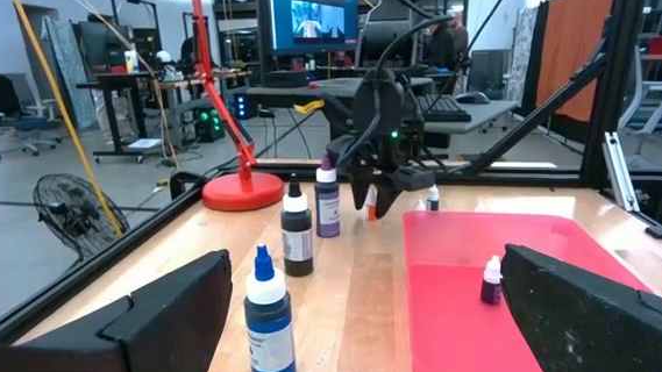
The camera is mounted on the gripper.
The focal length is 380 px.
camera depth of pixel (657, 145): 307.8 centimetres.
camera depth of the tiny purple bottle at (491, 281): 38.3 centimetres.
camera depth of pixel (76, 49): 401.1 centimetres.
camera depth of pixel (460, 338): 34.4 centimetres.
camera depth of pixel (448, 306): 39.0 centimetres.
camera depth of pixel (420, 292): 41.3 centimetres.
